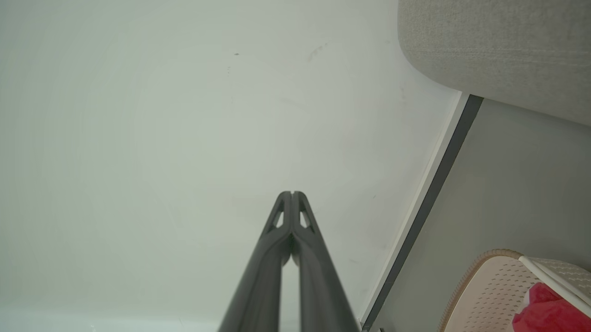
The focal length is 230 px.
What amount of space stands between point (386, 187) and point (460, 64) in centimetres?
45.0

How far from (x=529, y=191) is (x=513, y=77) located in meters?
0.383

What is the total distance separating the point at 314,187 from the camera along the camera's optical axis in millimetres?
643

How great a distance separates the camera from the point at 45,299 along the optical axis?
0.824 m

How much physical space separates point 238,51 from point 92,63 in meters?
0.313

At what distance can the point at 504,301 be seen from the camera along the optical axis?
0.396 metres

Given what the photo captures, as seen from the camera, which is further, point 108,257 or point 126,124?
point 108,257

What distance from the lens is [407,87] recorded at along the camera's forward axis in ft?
1.703

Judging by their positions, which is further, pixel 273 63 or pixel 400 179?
pixel 400 179

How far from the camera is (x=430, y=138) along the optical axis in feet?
1.918

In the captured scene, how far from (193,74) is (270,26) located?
0.633 feet

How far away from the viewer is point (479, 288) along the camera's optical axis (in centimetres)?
39.4

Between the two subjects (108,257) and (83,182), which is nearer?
(83,182)

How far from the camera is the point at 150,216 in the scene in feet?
2.192

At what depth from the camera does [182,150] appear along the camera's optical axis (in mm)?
573

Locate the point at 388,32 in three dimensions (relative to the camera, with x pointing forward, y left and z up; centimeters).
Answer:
(46.1, -20.6, 32.1)

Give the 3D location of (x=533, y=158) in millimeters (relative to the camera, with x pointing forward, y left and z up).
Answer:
(418, -484, 51)

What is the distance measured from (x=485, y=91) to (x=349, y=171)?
1.273ft

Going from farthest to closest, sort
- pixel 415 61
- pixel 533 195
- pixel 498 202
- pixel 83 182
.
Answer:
pixel 83 182, pixel 498 202, pixel 533 195, pixel 415 61

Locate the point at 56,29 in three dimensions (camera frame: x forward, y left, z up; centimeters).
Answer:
(42.5, 47.3, 31.4)

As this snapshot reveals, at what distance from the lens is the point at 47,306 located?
847 mm

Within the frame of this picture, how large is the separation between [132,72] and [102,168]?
272 mm

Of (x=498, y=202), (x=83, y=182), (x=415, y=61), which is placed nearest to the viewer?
(x=415, y=61)
